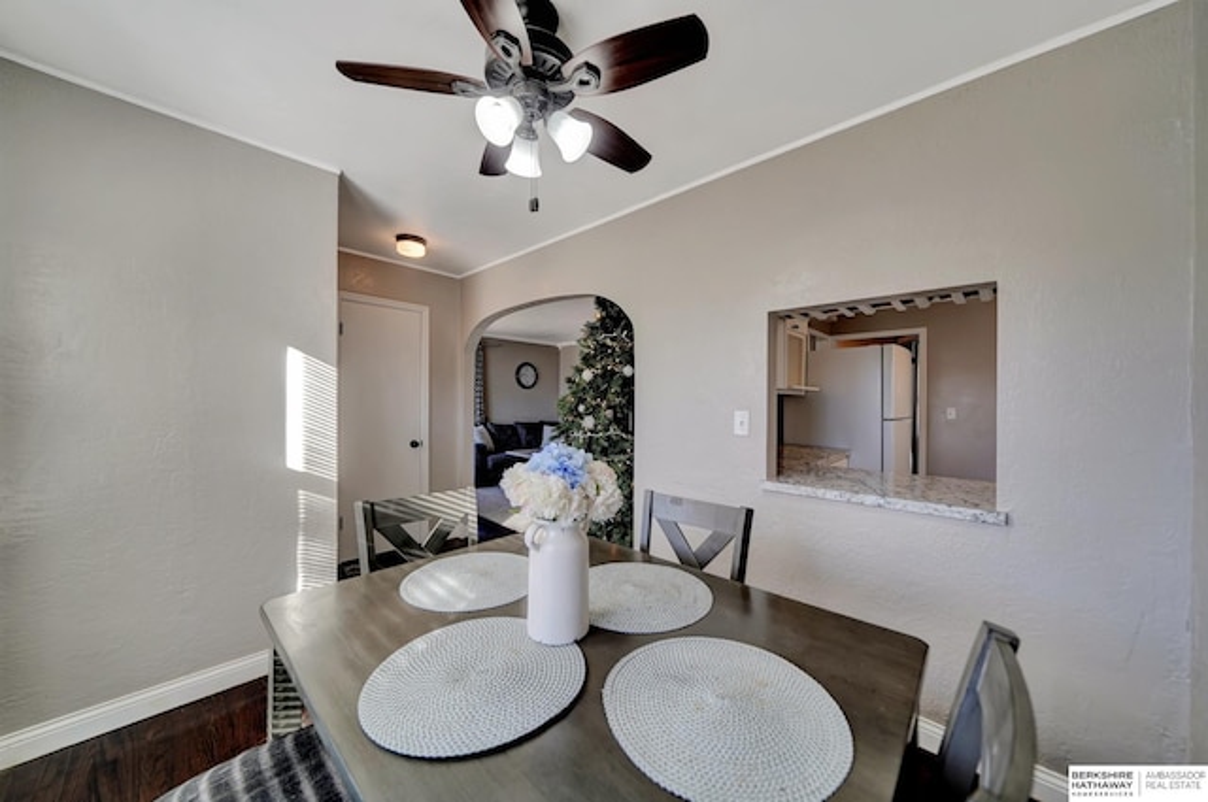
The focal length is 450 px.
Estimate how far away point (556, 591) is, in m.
1.000
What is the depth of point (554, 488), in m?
1.026
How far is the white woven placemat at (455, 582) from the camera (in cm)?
133.1
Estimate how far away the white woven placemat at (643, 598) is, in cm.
123.6
